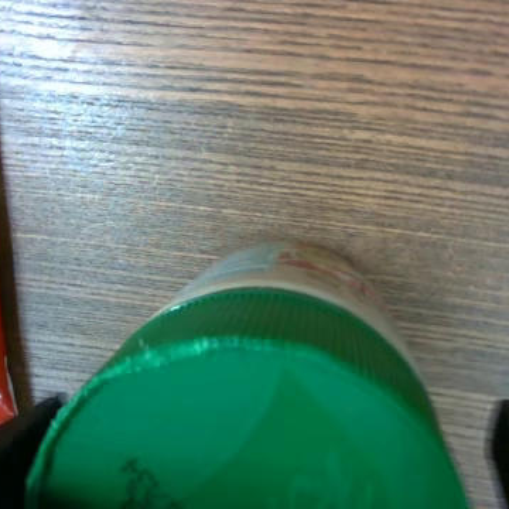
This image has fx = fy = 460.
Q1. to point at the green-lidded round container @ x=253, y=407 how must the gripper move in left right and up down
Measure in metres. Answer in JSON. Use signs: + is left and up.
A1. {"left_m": 0.003, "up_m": 0.027}

